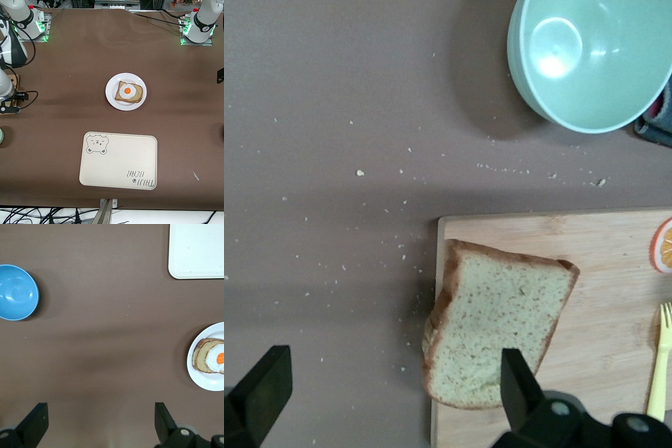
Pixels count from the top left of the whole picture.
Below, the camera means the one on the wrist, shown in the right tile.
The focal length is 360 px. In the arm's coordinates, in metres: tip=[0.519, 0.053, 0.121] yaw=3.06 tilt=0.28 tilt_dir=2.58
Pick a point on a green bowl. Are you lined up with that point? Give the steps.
Green bowl: pixel (596, 58)
Where the gripper would land: (367, 264)
Error right in the image ≈ 0.172 m
Error up in the image ≈ 0.153 m
Image right, in the arm's axes = (cos(yaw), sin(yaw)) = (cos(3.06), sin(3.06)) = (-0.997, 0.082)
Image up, in the arm's axes = (-sin(yaw), cos(yaw)) = (-0.082, -0.997)
Move = error right · image right + error up · image up = 0.172 · (-0.997, 0.082) + 0.153 · (-0.082, -0.997) = (-0.184, -0.138) m
Goal = tip + move = (0.519, 0.053) + (-0.184, -0.138) = (0.335, -0.085) m
Length of the move = √((-0.184)² + (-0.138)²) = 0.230 m
Lined up (within 0.02 m)? 0.230 ≥ 0.02, so no
